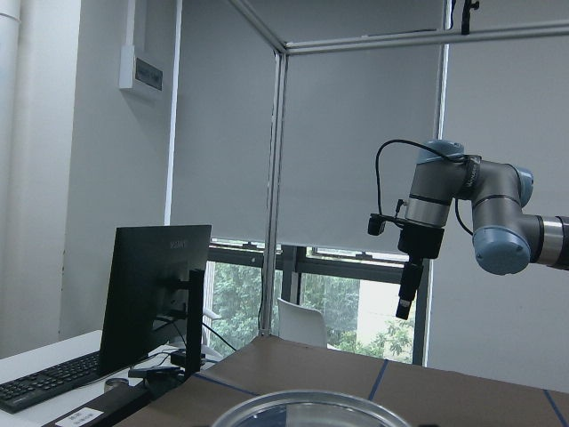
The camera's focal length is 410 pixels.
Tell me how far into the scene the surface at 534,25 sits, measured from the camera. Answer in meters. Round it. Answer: About 1.09 m.
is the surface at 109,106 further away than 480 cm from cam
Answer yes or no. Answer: No.
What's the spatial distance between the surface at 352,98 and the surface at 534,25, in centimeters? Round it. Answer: About 135 cm.
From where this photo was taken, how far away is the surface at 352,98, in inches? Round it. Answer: About 95 in.
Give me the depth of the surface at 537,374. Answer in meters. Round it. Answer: About 2.03 m.
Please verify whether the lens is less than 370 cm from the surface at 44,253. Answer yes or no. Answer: Yes.
